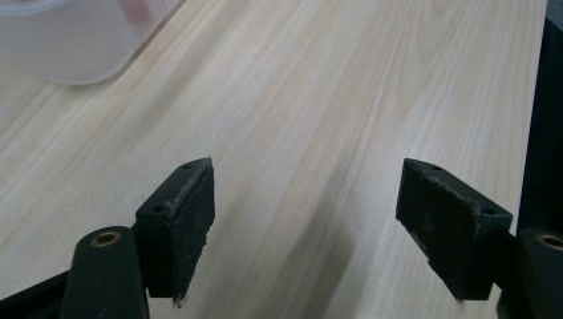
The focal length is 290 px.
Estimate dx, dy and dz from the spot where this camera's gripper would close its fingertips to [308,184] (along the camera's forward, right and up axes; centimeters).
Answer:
(1.9, 0.3, -0.4)

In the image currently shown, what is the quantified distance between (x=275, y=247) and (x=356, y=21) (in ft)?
0.45

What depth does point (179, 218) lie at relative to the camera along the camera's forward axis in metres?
0.07

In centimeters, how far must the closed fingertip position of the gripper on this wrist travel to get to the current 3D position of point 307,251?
3.3

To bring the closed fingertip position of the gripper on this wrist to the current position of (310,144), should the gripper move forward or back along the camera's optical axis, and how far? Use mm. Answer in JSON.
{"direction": "forward", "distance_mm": 25}

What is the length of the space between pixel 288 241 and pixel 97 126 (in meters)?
0.10

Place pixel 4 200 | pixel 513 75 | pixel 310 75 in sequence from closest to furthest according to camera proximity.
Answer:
pixel 4 200, pixel 310 75, pixel 513 75

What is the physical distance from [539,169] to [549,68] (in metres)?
0.10

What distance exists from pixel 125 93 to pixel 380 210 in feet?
0.43

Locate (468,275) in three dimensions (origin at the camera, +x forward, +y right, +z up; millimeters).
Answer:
(69, 45, -28)

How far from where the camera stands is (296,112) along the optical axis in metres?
0.14

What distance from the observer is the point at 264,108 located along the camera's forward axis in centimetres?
14.2

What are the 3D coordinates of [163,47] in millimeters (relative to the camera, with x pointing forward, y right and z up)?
(147, -60, 58)

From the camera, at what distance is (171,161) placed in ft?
0.42

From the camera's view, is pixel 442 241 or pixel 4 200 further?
pixel 4 200

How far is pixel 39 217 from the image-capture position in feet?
0.37

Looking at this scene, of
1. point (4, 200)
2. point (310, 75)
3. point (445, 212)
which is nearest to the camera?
point (445, 212)

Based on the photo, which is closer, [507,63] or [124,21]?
[124,21]

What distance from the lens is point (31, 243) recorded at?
0.359 feet

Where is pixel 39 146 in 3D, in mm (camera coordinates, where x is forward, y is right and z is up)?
(122, -103, 6)

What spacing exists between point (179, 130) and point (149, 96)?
24 millimetres

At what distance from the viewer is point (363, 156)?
0.14 m

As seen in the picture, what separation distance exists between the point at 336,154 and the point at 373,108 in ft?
0.12

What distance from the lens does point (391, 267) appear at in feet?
0.41

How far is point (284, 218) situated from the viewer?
12.5 cm

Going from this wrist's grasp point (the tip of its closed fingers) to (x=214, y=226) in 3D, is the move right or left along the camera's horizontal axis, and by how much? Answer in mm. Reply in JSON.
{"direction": "left", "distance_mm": 38}

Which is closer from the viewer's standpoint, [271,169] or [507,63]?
[271,169]
